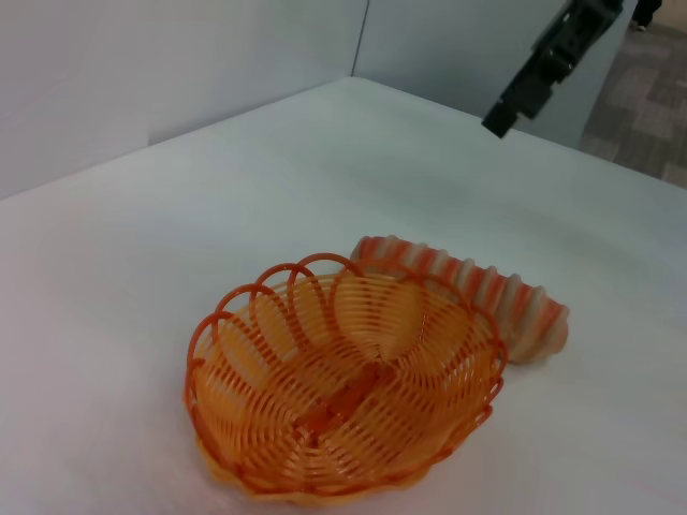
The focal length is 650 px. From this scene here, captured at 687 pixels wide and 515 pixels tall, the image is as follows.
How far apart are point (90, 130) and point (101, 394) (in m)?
0.236

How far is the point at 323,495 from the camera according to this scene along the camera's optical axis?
237mm

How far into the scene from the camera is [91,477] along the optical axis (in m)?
0.271

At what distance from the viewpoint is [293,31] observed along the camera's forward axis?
2.153 ft

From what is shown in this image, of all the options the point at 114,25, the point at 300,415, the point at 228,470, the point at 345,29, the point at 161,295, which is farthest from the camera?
the point at 345,29

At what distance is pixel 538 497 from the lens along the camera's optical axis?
0.305 metres

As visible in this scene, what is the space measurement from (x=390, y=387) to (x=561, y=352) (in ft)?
0.452

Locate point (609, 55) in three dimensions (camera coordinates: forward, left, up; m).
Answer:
(0.723, -0.299, 0.225)

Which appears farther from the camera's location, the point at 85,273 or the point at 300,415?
the point at 85,273

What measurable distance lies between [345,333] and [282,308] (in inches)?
1.65

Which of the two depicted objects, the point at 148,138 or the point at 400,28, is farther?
the point at 400,28

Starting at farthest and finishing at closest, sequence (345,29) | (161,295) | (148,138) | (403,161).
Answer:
1. (345,29)
2. (403,161)
3. (148,138)
4. (161,295)

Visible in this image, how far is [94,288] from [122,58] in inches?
7.29

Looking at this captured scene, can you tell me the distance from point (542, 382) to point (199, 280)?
0.211 meters

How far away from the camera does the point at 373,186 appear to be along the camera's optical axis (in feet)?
1.845

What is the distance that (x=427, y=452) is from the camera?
0.869 ft

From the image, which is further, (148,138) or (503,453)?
(148,138)

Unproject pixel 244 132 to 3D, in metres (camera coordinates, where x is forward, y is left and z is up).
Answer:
(0.609, 0.085, 0.120)

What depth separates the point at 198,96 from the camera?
1.862 feet

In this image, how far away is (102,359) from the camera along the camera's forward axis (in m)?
0.329

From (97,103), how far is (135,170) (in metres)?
0.059

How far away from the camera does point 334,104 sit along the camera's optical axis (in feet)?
2.385

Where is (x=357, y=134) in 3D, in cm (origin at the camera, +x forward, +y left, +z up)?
(66.2, -2.2, 12.8)
